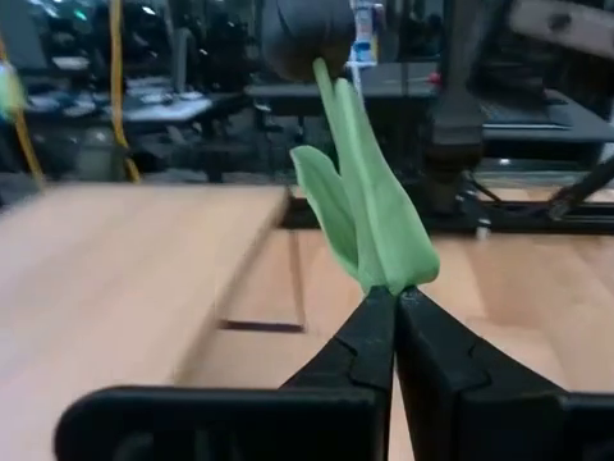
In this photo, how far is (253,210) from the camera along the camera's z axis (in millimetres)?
296

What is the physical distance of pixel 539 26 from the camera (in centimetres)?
12.8

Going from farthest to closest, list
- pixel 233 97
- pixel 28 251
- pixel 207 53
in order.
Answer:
pixel 207 53, pixel 233 97, pixel 28 251

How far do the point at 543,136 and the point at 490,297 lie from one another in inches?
20.25

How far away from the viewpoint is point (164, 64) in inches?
116.73

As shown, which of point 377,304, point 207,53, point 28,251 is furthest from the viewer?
point 207,53

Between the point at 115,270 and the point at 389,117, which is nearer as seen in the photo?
the point at 115,270

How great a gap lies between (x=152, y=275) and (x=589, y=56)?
21.5 cm

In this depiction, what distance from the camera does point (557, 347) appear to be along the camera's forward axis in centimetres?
35.0

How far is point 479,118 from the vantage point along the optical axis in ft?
1.627

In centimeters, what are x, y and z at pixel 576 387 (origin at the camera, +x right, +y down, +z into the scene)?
(21.5, 12.5, 31.0)

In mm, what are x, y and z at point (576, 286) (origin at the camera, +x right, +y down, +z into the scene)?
(298, 62, 431)

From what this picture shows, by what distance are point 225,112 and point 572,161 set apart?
172.8cm

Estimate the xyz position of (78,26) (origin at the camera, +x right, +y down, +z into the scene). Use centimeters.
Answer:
(-165.6, -148.7, 315.1)

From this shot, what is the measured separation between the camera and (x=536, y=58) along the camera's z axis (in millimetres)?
137

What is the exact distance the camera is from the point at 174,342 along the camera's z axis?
17.4 cm

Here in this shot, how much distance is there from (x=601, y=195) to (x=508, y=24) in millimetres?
594

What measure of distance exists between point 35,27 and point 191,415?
13.051ft

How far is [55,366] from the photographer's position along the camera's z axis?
166 mm

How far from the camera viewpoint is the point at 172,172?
292.0cm

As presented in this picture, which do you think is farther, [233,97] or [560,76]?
[233,97]

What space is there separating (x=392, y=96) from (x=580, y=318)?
57.4 centimetres

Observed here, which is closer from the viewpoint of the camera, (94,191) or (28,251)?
(28,251)
